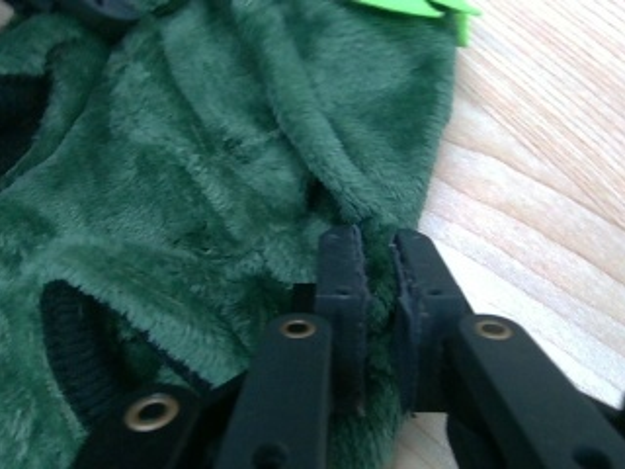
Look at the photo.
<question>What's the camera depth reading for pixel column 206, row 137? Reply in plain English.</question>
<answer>Seen from the camera, pixel column 206, row 137 lies at a depth of 0.106 m.</answer>
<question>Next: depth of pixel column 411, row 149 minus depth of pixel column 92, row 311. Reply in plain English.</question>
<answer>Compared with pixel column 92, row 311, pixel column 411, row 149 is farther from the lens by 0.021 m.</answer>
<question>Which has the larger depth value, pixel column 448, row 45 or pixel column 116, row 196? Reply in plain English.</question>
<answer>Comparing pixel column 448, row 45 with pixel column 116, row 196, the object at greater depth is pixel column 448, row 45.</answer>
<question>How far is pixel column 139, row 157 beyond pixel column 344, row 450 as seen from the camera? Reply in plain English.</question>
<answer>In this image, pixel column 139, row 157 is behind pixel column 344, row 450 by roughly 0.025 m.</answer>
